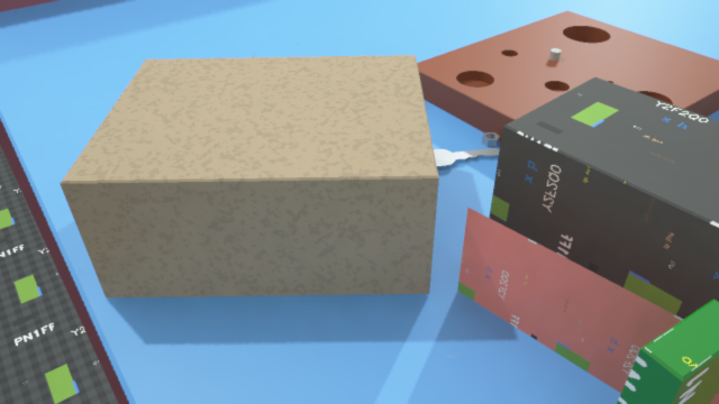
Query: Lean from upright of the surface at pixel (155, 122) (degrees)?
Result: about 90 degrees
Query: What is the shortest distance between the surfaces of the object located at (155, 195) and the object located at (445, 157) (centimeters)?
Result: about 0.7 cm
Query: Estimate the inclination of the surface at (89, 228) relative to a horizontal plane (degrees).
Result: about 90 degrees
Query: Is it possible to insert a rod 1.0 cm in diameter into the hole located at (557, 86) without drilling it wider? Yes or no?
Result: yes
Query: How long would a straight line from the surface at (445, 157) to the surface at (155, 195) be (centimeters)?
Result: about 18.1 cm
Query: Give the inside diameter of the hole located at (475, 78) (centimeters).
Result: about 2.6 cm
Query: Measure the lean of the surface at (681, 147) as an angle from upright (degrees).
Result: about 90 degrees
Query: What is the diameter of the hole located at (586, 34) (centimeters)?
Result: about 3.6 cm
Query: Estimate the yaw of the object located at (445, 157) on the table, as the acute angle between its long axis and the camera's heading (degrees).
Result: about 80 degrees
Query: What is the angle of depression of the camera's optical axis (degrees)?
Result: about 38 degrees
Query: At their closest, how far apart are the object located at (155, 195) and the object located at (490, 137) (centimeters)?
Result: about 4.8 cm
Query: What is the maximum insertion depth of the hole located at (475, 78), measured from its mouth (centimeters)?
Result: about 0.7 cm
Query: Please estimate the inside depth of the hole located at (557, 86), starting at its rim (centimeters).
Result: about 0.6 cm
